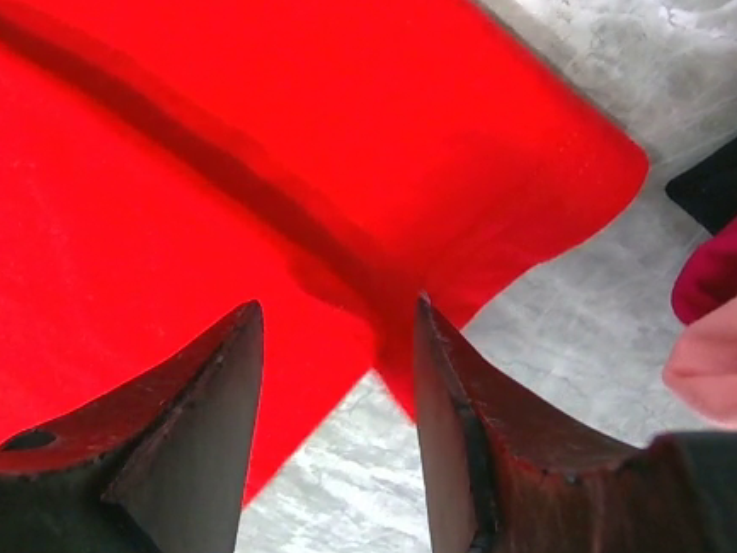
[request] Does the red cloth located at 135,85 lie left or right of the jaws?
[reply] left
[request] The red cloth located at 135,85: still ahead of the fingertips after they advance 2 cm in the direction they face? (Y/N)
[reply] Y
